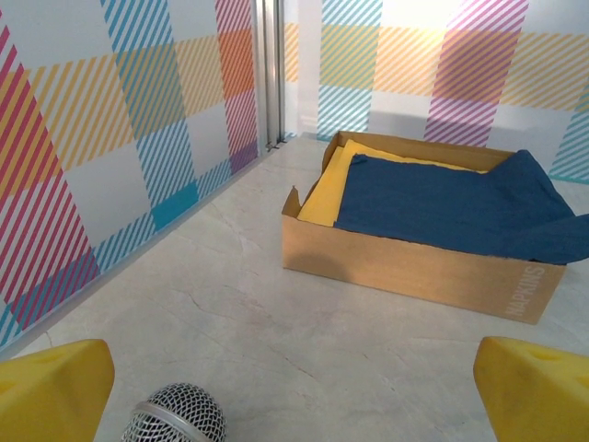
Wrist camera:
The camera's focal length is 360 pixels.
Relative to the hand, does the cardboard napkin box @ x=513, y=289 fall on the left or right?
right
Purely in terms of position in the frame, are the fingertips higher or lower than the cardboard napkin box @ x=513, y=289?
lower
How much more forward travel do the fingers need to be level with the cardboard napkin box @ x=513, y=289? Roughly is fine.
6 in
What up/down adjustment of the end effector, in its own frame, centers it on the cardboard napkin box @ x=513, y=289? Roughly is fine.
down by 3 in
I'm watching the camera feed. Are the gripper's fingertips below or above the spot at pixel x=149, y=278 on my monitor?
below
